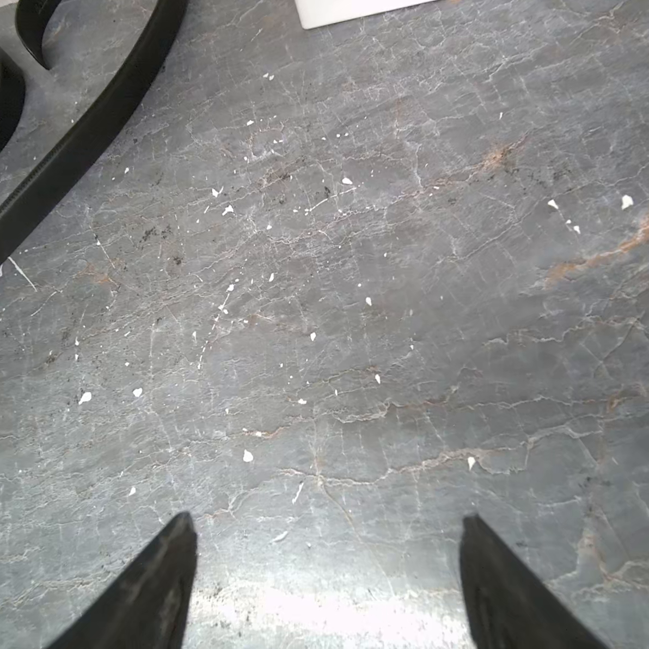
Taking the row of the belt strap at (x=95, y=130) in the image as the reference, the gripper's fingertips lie below it.
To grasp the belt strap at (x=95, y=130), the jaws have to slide left.
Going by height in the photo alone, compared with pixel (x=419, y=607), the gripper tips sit higher.
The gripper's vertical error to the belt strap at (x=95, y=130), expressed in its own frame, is 85mm up.
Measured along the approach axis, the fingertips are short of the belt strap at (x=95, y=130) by 353mm.
